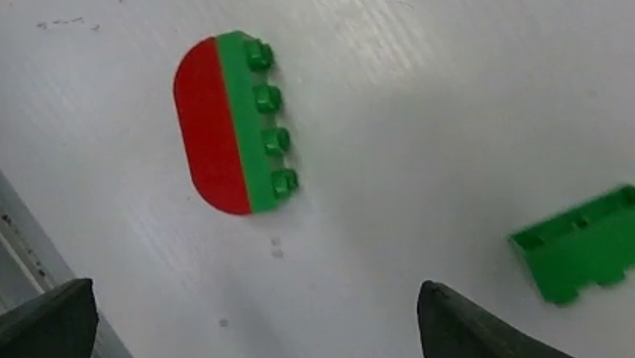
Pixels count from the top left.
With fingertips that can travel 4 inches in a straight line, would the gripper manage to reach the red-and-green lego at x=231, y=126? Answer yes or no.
yes
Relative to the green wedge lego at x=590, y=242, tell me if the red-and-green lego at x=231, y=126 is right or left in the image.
left
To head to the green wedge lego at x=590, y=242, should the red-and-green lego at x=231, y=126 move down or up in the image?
down
